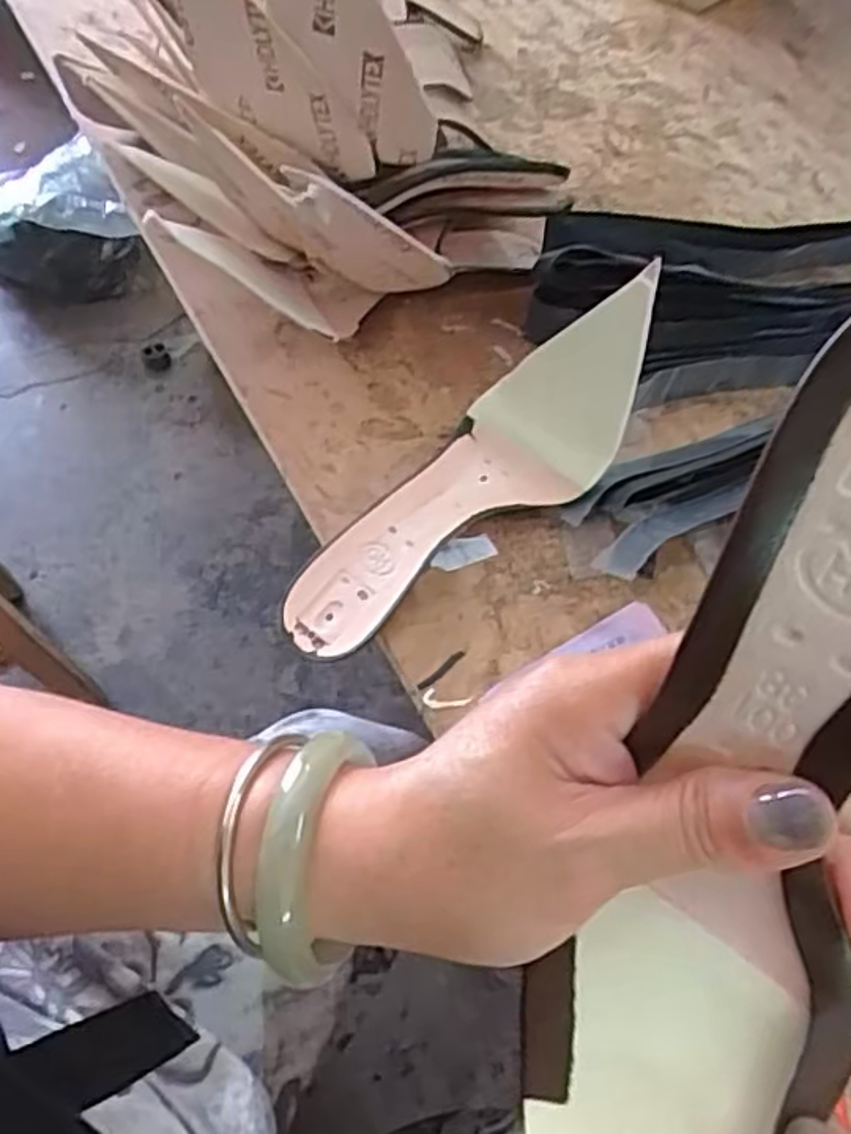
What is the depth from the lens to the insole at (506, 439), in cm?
43.2
